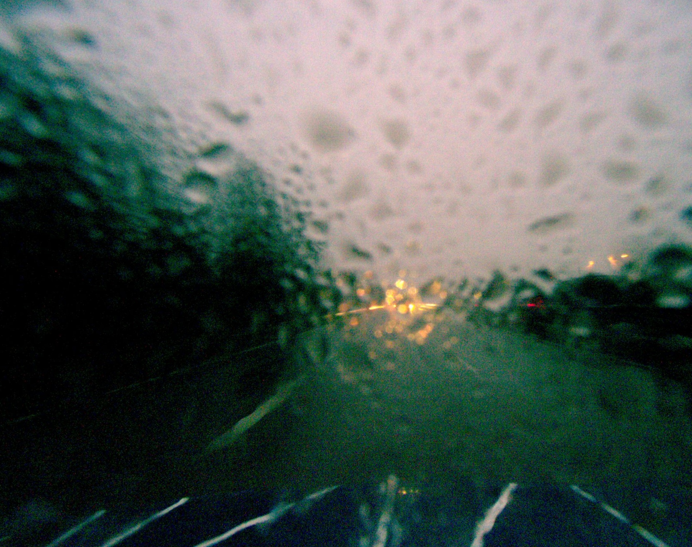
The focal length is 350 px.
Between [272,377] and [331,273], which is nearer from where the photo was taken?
[272,377]

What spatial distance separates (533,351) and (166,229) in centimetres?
1639

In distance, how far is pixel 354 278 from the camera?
258 ft

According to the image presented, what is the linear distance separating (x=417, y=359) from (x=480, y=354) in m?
2.08

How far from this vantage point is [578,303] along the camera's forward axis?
35.6 m

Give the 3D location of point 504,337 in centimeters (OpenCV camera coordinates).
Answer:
(675, 271, 1407)

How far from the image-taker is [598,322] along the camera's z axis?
10.3 m

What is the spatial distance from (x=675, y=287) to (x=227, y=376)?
30373mm

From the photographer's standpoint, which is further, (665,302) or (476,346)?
(665,302)

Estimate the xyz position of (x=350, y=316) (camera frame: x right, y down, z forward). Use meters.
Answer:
(0.71, 5.86, 47.81)

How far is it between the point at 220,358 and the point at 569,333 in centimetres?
1368

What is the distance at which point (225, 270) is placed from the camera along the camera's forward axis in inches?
1068

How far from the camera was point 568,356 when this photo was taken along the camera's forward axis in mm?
8802

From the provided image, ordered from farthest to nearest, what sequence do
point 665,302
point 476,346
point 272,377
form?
point 665,302
point 476,346
point 272,377

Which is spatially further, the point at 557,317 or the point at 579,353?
the point at 557,317

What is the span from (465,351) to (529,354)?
198cm

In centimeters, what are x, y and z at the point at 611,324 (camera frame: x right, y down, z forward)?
(844, 157, 1003)

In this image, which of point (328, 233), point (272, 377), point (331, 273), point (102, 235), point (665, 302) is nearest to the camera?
point (272, 377)

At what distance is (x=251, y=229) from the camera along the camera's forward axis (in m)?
24.5

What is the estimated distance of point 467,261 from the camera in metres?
3.77

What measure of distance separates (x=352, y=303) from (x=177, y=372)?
65.3 meters

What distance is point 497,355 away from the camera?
386 inches

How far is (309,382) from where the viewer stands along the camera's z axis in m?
7.74
